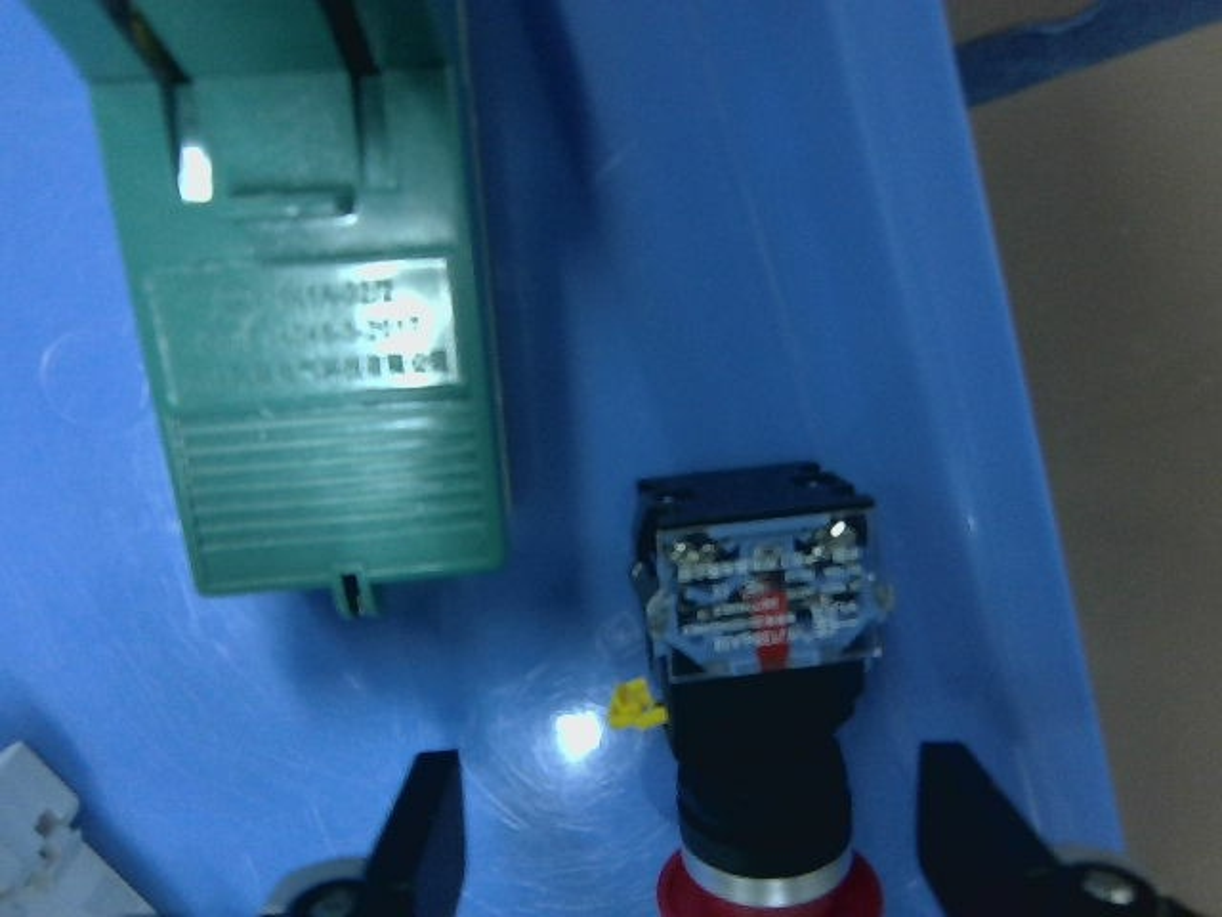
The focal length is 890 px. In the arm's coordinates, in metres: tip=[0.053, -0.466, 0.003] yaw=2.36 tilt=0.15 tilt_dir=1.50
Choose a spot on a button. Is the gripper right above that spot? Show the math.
Button: at (766, 631)
Going straight down, the gripper lands at: (684, 779)
Offset right in the image ≈ 0.009 m
Offset up in the image ≈ 0.036 m
Image right, in the arm's axes = (cos(yaw), sin(yaw)) = (cos(2.36), sin(2.36)) = (-0.710, 0.704)
Image up, in the arm's axes = (-sin(yaw), cos(yaw)) = (-0.704, -0.710)
Move = offset right × image right + offset up × image up = 0.009 × (-0.710, 0.704) + 0.036 × (-0.704, -0.710) = (-0.032, -0.019) m
Target = tip + move = (0.053, -0.466) + (-0.032, -0.019) = (0.021, -0.485) m
Distance to move = √((-0.032)² + (-0.019)²) = 0.037 m
Lined up (within 0.02 m)? 0.037 ≥ 0.02, so no
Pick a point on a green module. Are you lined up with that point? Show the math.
Green module: at (316, 383)
Going straight down, the gripper lands at: (684, 779)
Offset right in the image ≈ -0.051 m
Offset up in the image ≈ 0.077 m
Image right, in the arm's axes = (cos(yaw), sin(yaw)) = (cos(2.36), sin(2.36)) = (-0.710, 0.704)
Image up, in the arm's axes = (-sin(yaw), cos(yaw)) = (-0.704, -0.710)
Move = offset right × image right + offset up × image up = -0.051 × (-0.710, 0.704) + 0.077 × (-0.704, -0.710) = (-0.018, -0.091) m
Target = tip + move = (0.053, -0.466) + (-0.018, -0.091) = (0.035, -0.557) m
Distance to move = √((-0.018)² + (-0.091)²) = 0.093 m
Lined up (within 0.02 m)? 0.093 ≥ 0.02, so no
